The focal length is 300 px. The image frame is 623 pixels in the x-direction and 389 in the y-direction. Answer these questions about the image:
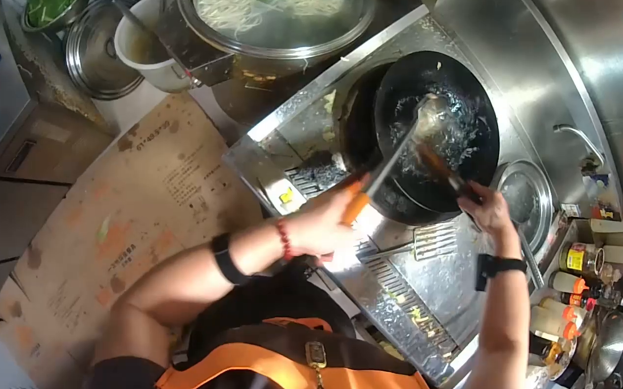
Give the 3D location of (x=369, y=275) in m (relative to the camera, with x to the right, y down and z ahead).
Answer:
(0.136, 0.188, 0.679)

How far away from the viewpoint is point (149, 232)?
4.294 ft

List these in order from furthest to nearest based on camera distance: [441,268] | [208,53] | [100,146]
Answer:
1. [100,146]
2. [441,268]
3. [208,53]

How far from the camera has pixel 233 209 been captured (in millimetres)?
1402

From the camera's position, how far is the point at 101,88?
1079 millimetres

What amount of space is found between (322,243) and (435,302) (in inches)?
22.55

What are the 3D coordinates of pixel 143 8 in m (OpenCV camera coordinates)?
(-0.673, -0.768, 0.917)

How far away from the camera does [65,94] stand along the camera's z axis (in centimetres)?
81.0

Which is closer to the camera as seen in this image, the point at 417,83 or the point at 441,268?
the point at 417,83

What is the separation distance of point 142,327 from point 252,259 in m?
0.14

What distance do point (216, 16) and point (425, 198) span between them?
0.75m

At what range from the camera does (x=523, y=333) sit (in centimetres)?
32.4

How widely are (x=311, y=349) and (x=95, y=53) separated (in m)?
1.41

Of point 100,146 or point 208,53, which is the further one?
point 100,146

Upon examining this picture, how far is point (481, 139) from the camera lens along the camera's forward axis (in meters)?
0.67

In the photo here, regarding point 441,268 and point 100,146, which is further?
point 100,146

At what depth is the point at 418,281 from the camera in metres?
0.74

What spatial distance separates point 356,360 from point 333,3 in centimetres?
91.5

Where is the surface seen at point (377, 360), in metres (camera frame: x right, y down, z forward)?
(0.074, 0.179, 0.286)

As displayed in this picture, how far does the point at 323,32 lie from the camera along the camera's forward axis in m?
0.76

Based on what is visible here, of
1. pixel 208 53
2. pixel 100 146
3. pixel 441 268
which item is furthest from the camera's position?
pixel 100 146

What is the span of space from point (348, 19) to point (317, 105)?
0.36 metres

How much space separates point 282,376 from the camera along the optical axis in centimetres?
22.4
